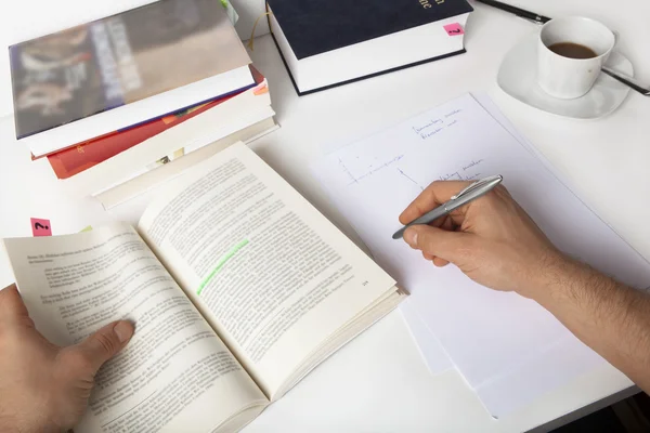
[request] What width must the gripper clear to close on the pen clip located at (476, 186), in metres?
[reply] 0.006 m.
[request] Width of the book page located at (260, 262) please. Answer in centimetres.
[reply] 14.2 cm.
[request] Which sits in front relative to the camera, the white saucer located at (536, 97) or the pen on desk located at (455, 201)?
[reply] The pen on desk.
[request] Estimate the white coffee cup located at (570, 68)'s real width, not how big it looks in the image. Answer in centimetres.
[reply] 7.4 cm.
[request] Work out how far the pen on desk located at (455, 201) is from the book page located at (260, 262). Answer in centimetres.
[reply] 19.0 cm.
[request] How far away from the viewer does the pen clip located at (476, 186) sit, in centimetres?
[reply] 73.5 cm.
